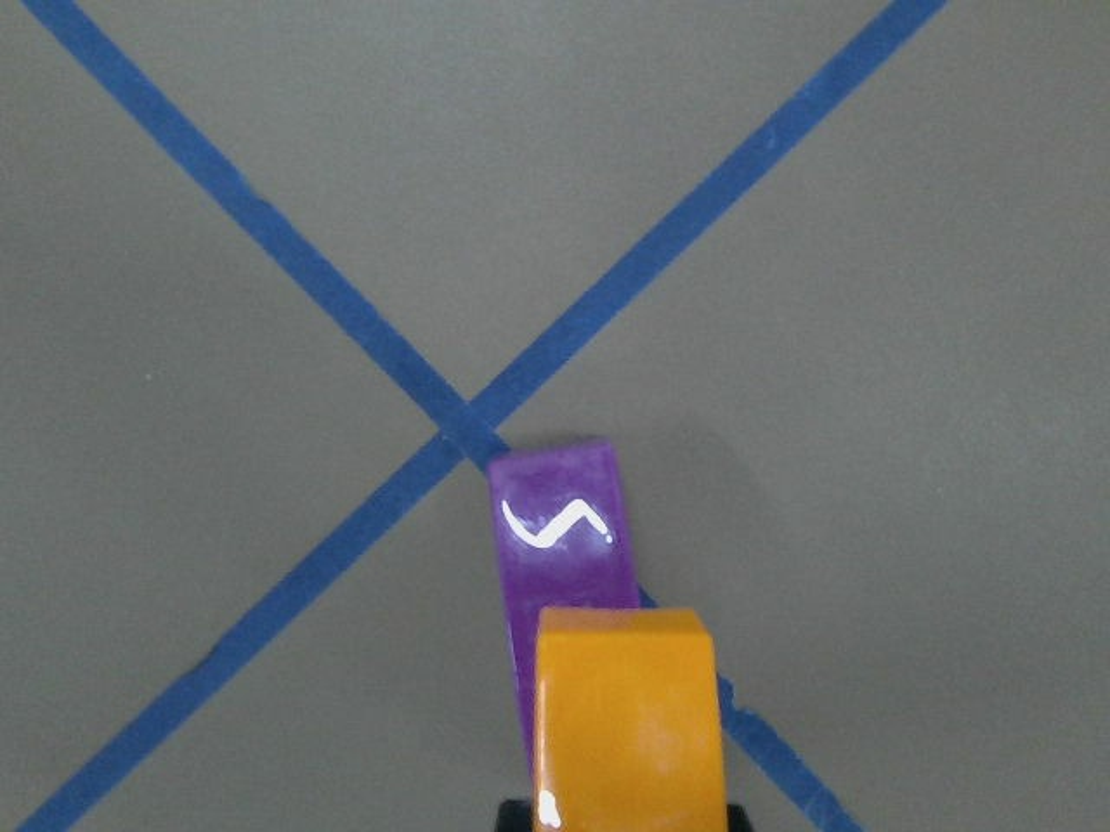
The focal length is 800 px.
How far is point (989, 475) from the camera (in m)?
0.21
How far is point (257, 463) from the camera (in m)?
0.21
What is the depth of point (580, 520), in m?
0.19
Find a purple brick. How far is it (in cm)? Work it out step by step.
Position in the image: (561, 524)
Edge pixels: (507, 611), (637, 593)
Apparent span = √((637 - 507)² + (611 - 593)²) = 131 px
Actual span ≈ 3.1 cm
Distance from the camera = focal length · actual span / apparent span = 800 · 3.1 / 131 = 18.9 cm
